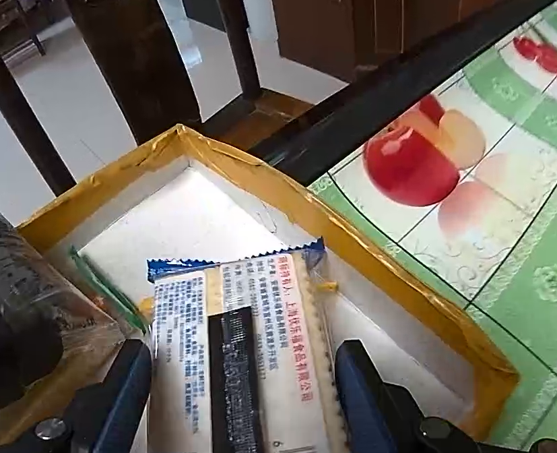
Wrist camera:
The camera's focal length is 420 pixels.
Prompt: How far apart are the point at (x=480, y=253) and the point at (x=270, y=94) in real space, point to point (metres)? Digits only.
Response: 0.602

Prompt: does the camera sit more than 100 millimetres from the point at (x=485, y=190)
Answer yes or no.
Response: yes

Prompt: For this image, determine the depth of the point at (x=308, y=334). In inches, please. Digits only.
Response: 4.7

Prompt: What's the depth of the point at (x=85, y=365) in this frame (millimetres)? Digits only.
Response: 133

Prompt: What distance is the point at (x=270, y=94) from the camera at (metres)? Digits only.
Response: 0.722

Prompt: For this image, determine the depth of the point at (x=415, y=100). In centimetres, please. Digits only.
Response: 23.4

